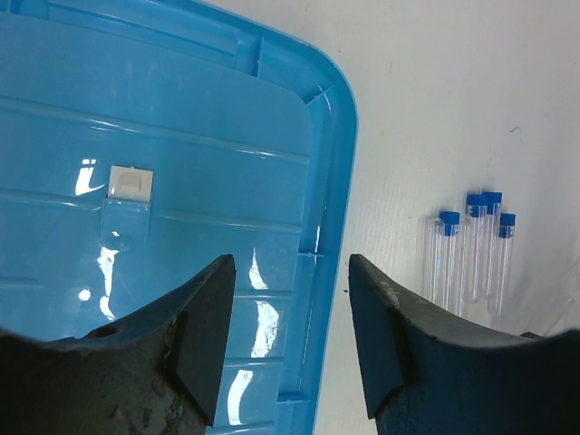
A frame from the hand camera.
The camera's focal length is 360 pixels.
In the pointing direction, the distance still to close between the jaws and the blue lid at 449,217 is 80 mm.
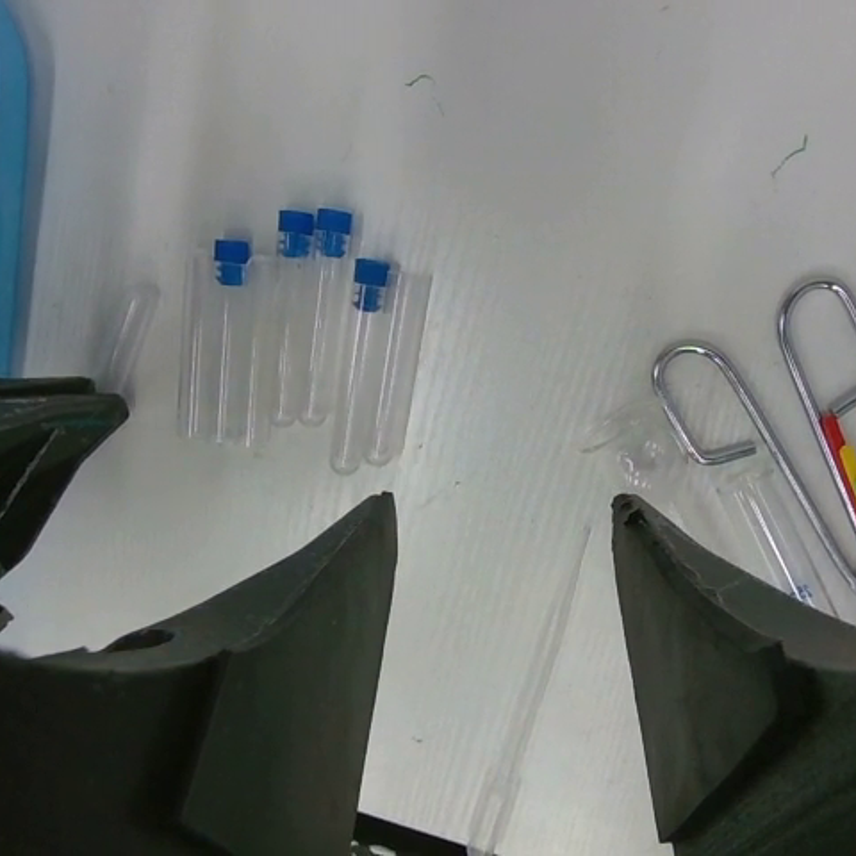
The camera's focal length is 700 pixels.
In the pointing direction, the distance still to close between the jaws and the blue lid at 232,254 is 139 mm.
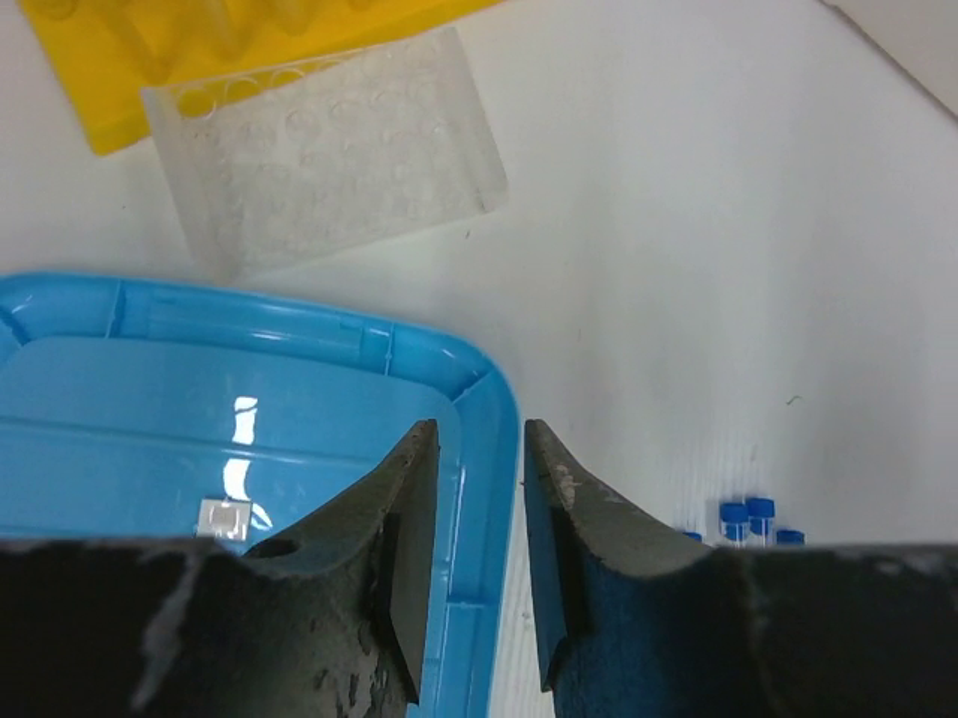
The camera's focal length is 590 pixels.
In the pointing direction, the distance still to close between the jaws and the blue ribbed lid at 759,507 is 44 mm.
